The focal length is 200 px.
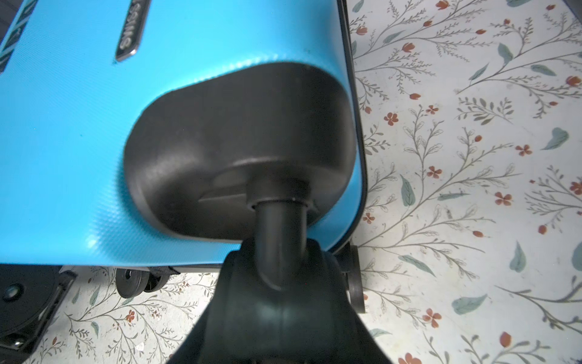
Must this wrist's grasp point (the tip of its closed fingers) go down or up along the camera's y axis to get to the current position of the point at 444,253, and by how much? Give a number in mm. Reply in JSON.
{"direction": "down", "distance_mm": 23}

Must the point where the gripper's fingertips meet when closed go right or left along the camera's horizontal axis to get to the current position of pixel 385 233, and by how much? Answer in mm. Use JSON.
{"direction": "right", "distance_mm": 120}

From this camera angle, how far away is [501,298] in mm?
187

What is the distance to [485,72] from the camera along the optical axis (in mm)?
243

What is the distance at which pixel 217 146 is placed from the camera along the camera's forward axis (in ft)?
0.183

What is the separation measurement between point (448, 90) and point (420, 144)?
2.96 inches

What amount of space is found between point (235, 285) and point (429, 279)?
0.229 m

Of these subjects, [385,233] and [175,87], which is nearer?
[175,87]

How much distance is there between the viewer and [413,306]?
205 mm

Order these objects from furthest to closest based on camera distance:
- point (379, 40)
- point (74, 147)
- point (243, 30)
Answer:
point (379, 40)
point (74, 147)
point (243, 30)

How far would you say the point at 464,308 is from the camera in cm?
19.3

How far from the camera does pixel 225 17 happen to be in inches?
2.57

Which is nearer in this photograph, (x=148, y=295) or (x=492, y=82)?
(x=492, y=82)

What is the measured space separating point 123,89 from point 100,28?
0.056 meters

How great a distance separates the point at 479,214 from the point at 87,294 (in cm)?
56.7

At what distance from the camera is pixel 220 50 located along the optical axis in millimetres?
62

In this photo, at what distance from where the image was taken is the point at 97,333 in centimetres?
31.5

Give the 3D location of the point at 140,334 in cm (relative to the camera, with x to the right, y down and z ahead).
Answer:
(-20.0, 21.0, 29.2)

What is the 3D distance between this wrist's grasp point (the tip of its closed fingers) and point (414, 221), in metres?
0.198

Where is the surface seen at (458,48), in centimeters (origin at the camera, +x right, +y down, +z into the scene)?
(22.8, -15.4, 26.0)

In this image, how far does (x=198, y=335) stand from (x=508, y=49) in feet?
1.290

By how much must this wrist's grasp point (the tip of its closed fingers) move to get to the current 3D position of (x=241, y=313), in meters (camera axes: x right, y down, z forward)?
(-0.010, -0.014, -0.036)

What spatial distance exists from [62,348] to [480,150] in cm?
64.6

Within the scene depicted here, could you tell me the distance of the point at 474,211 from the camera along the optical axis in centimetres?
21.0

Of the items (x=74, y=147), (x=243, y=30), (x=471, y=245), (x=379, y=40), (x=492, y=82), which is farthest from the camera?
(x=379, y=40)

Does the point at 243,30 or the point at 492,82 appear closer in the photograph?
the point at 243,30

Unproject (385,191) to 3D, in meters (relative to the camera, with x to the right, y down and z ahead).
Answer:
(0.124, 0.015, 0.242)
